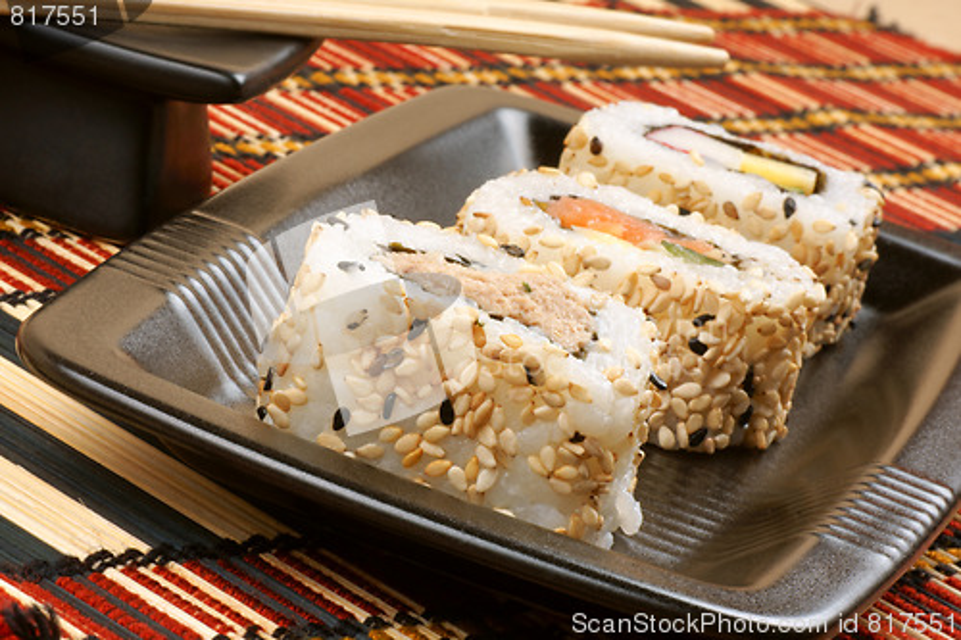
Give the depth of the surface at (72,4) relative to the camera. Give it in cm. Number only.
25.0

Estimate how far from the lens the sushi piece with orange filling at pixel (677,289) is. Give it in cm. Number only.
26.5

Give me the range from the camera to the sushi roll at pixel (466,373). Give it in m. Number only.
0.230

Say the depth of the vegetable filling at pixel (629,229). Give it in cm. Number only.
27.4

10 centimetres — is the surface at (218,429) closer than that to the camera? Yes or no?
No.

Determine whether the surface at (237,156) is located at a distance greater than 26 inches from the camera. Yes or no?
No.

